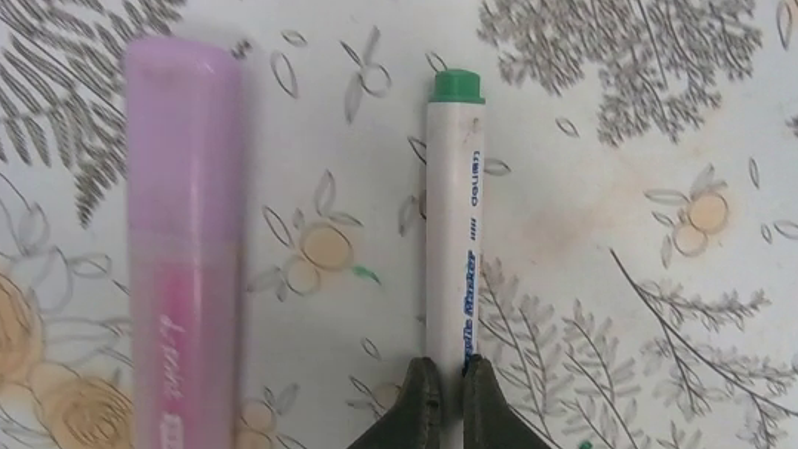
If a robot misplaced the green cap at [455, 86] onto the small lilac cap at [182, 83]'s location, which direction in the image fixes it, right or left?
right
Starting at the green cap at [455, 86] in the picture, which horizontal direction leads away from the small lilac cap at [182, 83], right or left?
right
